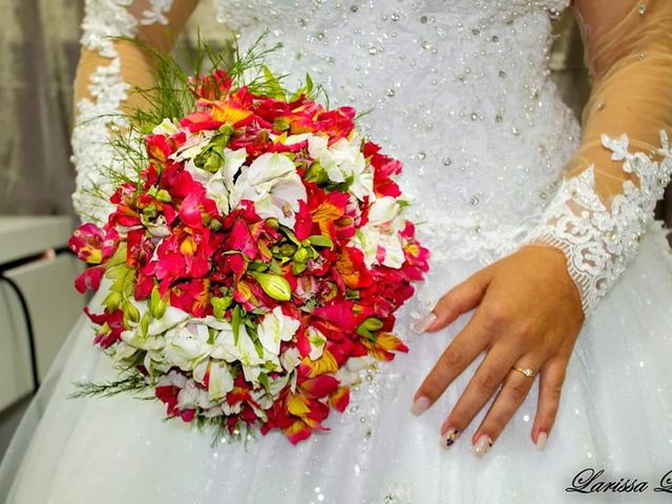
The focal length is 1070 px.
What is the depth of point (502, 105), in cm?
104.7
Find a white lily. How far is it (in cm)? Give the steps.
Pixel: (271, 188)
Edge pixels: (243, 169), (298, 207)
Span in the image = sqrt((298 - 243)^2 + (207 - 169)^2) = 67 px
Real span: about 4.9 cm
Depth = focal length * real span / span in the image = 1070 * 4.9 / 67 = 78.3 cm
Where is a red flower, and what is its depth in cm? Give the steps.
Pixel: (93, 243)
Edge pixels: (67, 243), (118, 244)
Span in the image = sqrt((118 - 67)^2 + (244 - 243)^2) = 51 px
Real span: about 4.0 cm
Depth = focal length * real span / span in the image = 1070 * 4.0 / 51 = 83.9 cm
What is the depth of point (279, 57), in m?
1.058
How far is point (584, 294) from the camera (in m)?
0.931
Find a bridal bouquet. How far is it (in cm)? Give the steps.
Pixel: (252, 260)
Edge pixels: (198, 424), (309, 81)
Span in the image = sqrt((309 - 198)^2 + (424 - 81)^2) = 361 px
Real span: about 27.2 cm
Depth = focal length * real span / span in the image = 1070 * 27.2 / 361 = 80.6 cm
